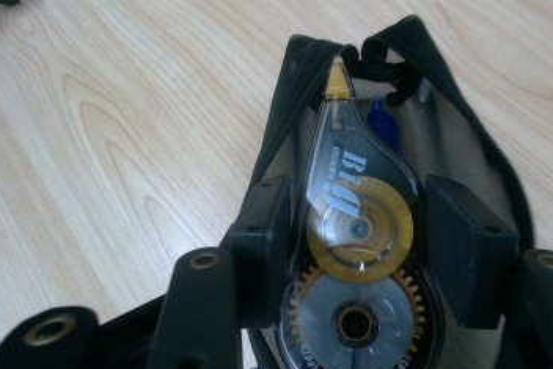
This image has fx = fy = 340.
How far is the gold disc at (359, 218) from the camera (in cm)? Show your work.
Actual span ≈ 2.9 cm
Edges: (359, 178), (359, 281)
Apparent span = 281 − 178 = 103 px
Depth = focal length × actual span ÷ apparent span = 340 × 2.9 ÷ 103 = 9.6 cm
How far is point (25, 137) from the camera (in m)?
0.22
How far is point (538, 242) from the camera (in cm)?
17.8
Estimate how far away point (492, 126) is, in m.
0.20
